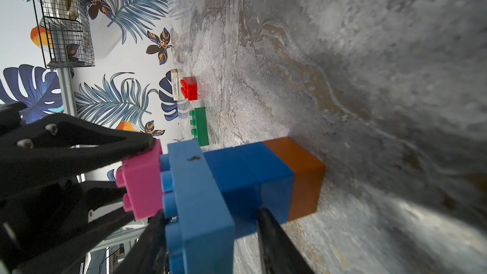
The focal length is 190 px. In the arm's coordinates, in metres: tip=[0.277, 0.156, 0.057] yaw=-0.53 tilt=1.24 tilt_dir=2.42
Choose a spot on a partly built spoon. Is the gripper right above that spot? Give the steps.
Partly built spoon: at (248, 180)
Going straight down, the gripper lands at: (309, 194)
Offset right in the image ≈ 0.004 m
Offset up in the image ≈ 0.022 m
Image right, in the arm's axes = (cos(yaw), sin(yaw)) = (cos(-0.53), sin(-0.53)) = (0.863, -0.506)
Image up, in the arm's axes = (-sin(yaw), cos(yaw)) = (0.506, 0.863)
Move = offset right × image right + offset up × image up = 0.004 × (0.863, -0.506) + 0.022 × (0.506, 0.863) = (0.015, 0.017) m
Target = tip + move = (0.277, 0.156) + (0.015, 0.017) = (0.292, 0.173) m
Distance to move = √(0.015² + 0.017²) = 0.023 m
Lined up (within 0.02 m)? 0.023 ≥ 0.02, so no
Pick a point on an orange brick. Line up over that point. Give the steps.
Orange brick: at (304, 178)
Going straight down, the gripper lands at: (309, 194)
Offset right in the image ≈ 0.008 m (measured parallel to the ground, though from here the point appears left of the landing spot)
Offset up in the image ≈ 0.018 m
Image right, in the arm's axes = (cos(yaw), sin(yaw)) = (cos(-0.53), sin(-0.53)) = (0.863, -0.506)
Image up, in the arm's axes = (-sin(yaw), cos(yaw)) = (0.506, 0.863)
Move = offset right × image right + offset up × image up = 0.008 × (0.863, -0.506) + 0.018 × (0.506, 0.863) = (0.016, 0.011) m
Target = tip + move = (0.277, 0.156) + (0.016, 0.011) = (0.293, 0.167) m
Distance to move = √(0.016² + 0.011²) = 0.019 m
Lined up to begin with (within 0.02 m)? 0.019 < 0.02, so yes
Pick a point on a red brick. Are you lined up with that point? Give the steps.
Red brick: at (189, 88)
Going straight down, the gripper lands at: (309, 194)
Offset right in the image ≈ -0.287 m
Offset up in the image ≈ 0.011 m
Image right, in the arm's axes = (cos(yaw), sin(yaw)) = (cos(-0.53), sin(-0.53)) = (0.863, -0.506)
Image up, in the arm's axes = (-sin(yaw), cos(yaw)) = (0.506, 0.863)
Move = offset right × image right + offset up × image up = -0.287 × (0.863, -0.506) + 0.011 × (0.506, 0.863) = (-0.242, 0.155) m
Target = tip + move = (0.277, 0.156) + (-0.242, 0.155) = (0.035, 0.311) m
Distance to move = √((-0.242)² + 0.155²) = 0.287 m
Lined up (within 0.02 m)? 0.287 ≥ 0.02, so no
